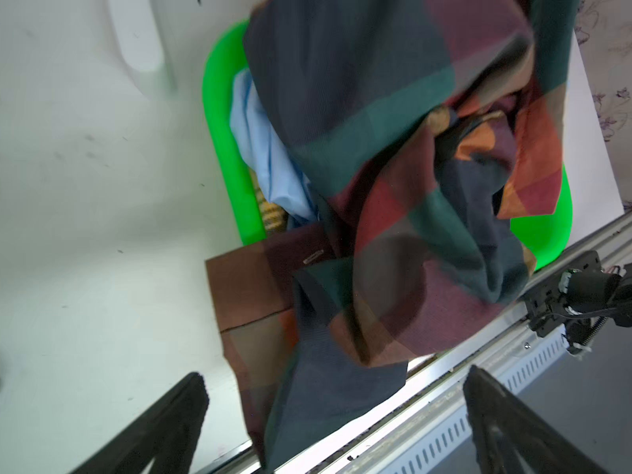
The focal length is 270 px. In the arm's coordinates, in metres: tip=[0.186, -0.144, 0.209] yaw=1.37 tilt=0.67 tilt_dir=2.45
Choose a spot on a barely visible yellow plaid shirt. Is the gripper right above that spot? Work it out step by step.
Barely visible yellow plaid shirt: at (271, 213)
Where the gripper would land: (299, 338)
Gap right in the picture ~ -0.014 m
Gap up in the picture ~ 0.075 m
Picture right, in the arm's axes = (cos(yaw), sin(yaw)) = (cos(1.37), sin(1.37)) = (0.199, 0.980)
Picture up, in the arm's axes = (-sin(yaw), cos(yaw)) = (-0.980, 0.199)
Move = gap right * picture right + gap up * picture up = -0.014 * (0.199, 0.980) + 0.075 * (-0.980, 0.199) = (-0.076, 0.001) m
Target = tip + move = (0.186, -0.144) + (-0.076, 0.001) = (0.110, -0.143) m
Length of the move = sqrt((-0.076)**2 + 0.001**2) = 0.076 m
Lined up (within 0.02 m)? 0.076 >= 0.02, so no
